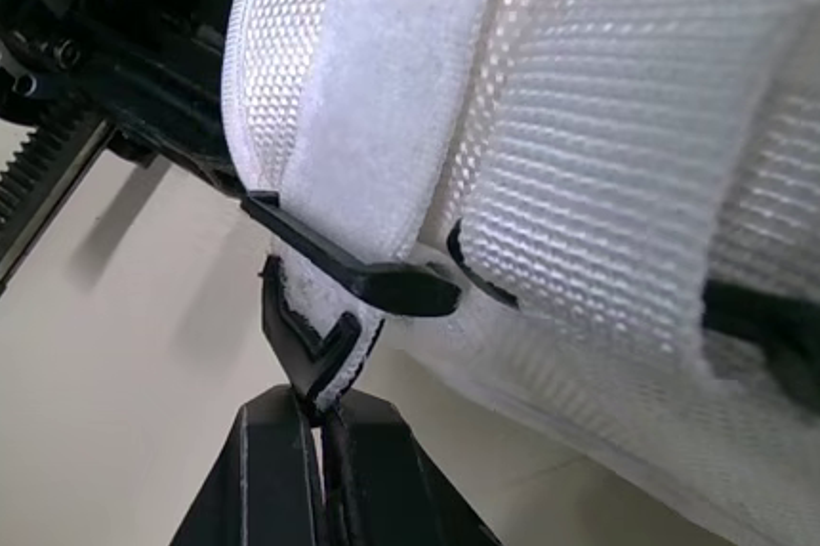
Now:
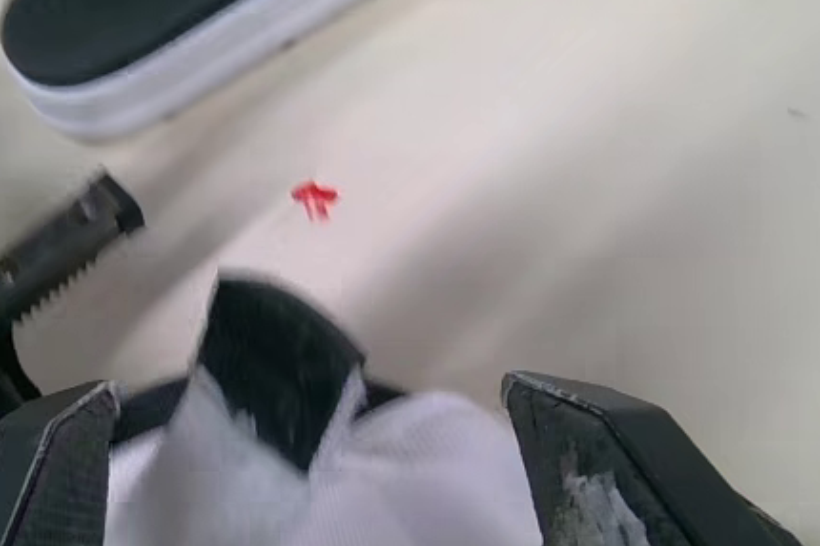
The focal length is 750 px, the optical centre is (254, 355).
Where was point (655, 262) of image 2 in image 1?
out of view
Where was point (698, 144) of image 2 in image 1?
out of view
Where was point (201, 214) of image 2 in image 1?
out of view
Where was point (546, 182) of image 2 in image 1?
out of view
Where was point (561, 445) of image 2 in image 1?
on the gripper
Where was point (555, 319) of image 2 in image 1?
out of view
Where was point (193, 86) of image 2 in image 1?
out of view
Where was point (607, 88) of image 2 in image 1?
out of view
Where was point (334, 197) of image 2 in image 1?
out of view
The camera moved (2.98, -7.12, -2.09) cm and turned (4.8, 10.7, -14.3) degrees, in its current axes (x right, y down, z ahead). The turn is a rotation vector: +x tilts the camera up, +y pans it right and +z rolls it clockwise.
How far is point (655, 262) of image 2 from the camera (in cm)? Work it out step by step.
Match in image 1: out of view, so can't triangulate
Depth: about 16.7 cm
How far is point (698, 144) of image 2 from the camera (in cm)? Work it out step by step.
Match in image 1: out of view, so can't triangulate
Depth: about 17.8 cm
